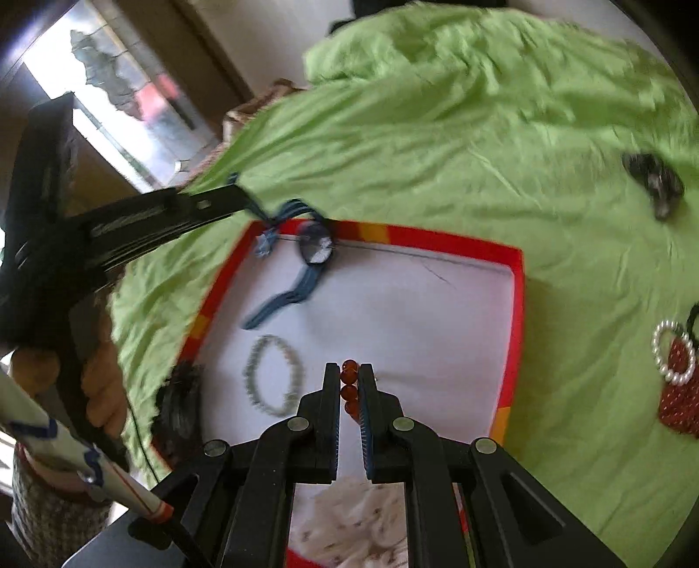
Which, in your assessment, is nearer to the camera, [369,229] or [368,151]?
[369,229]

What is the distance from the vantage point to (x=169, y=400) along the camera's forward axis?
0.605ft

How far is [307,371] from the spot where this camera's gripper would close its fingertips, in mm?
75

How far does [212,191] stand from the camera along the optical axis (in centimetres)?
13.8

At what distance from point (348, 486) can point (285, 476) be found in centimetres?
9.6

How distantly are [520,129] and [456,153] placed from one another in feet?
0.389

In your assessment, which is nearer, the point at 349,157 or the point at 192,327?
the point at 192,327

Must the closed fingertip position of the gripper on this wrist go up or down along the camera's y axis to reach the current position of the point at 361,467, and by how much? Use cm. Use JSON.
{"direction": "down", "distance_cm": 7.1}

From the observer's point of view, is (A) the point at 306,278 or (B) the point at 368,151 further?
(B) the point at 368,151

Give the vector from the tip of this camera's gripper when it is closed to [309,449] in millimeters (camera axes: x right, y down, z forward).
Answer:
(-11, 7, -59)

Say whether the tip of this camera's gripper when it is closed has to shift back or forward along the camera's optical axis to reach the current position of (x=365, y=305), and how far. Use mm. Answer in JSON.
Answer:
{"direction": "forward", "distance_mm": 78}

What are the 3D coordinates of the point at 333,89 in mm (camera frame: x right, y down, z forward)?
(-20, -385, 375)

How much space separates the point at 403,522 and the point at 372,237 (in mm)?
210

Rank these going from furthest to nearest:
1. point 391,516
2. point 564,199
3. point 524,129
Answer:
point 524,129
point 564,199
point 391,516

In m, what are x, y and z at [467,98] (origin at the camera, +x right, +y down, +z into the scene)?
(0.179, -0.297, 0.277)

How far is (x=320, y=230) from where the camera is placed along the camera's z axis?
22.0 cm

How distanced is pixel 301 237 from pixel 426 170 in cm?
16.0

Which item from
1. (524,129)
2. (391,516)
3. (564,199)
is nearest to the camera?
(391,516)

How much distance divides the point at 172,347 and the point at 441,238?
0.295m

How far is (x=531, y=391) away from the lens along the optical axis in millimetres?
139

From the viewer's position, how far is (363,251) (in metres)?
0.231

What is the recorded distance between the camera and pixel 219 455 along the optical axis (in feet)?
0.197

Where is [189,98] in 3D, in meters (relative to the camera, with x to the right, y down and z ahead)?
(-0.559, -0.737, 0.635)

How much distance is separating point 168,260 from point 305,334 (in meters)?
0.265

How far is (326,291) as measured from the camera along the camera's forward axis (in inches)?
8.82

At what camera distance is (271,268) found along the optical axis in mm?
257

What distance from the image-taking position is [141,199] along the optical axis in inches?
3.06
